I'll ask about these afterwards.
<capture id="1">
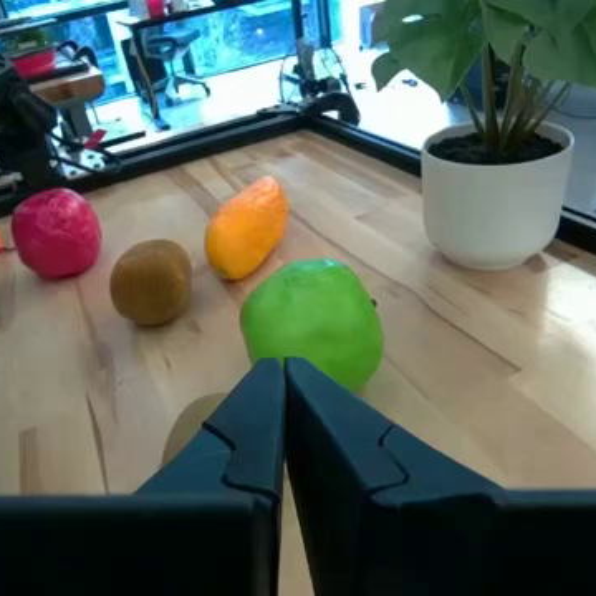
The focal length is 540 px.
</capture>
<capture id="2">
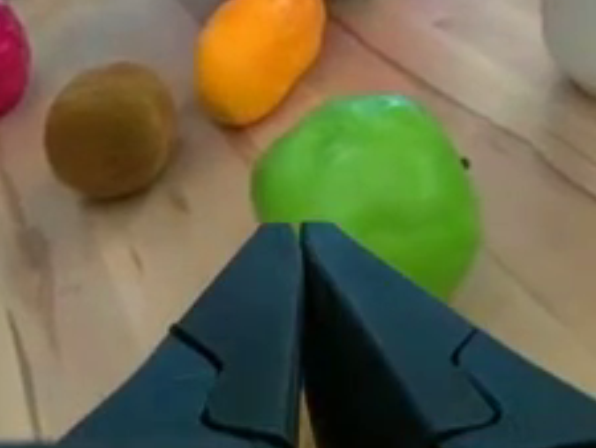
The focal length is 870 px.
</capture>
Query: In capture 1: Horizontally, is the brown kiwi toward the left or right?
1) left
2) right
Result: 1
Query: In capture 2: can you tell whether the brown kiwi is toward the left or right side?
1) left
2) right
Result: 1
